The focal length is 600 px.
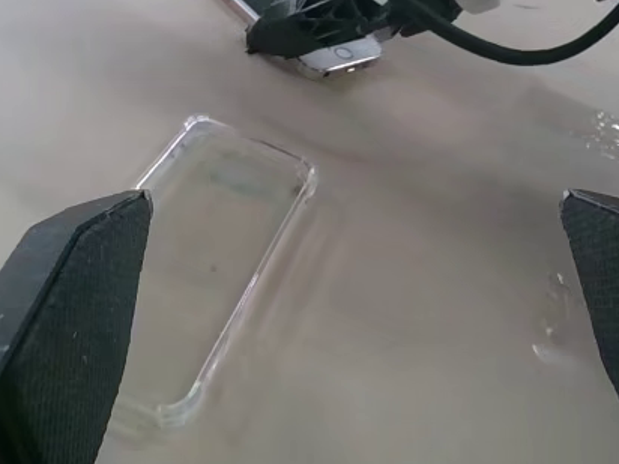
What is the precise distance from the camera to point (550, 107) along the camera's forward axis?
13.15 inches

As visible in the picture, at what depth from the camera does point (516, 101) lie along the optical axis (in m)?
0.33

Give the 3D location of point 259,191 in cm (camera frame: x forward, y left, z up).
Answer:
(23.2, 2.0, 1.6)

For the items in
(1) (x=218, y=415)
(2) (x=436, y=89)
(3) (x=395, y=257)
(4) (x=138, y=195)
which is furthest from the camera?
(2) (x=436, y=89)

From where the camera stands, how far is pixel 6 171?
207 mm

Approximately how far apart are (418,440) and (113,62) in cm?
20.0

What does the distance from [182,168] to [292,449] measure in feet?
0.37

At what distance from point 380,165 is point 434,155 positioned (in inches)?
1.23

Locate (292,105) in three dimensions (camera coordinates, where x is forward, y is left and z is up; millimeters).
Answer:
(273, 8, 59)

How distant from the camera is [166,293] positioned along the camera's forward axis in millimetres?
192

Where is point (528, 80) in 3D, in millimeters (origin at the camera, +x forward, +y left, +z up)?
(347, -130, 91)

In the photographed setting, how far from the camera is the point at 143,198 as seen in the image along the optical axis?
9.6 cm

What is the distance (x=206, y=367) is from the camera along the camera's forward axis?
17.9cm

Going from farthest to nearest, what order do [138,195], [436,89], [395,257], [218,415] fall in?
[436,89], [395,257], [218,415], [138,195]

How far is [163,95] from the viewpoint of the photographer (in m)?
0.26

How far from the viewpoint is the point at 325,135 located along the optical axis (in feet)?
0.87

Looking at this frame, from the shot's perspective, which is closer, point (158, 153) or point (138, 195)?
point (138, 195)

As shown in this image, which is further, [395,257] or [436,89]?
[436,89]

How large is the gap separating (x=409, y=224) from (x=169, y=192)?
0.10 meters

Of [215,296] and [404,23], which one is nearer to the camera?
[215,296]

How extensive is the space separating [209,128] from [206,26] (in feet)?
0.27

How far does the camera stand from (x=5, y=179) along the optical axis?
0.669ft
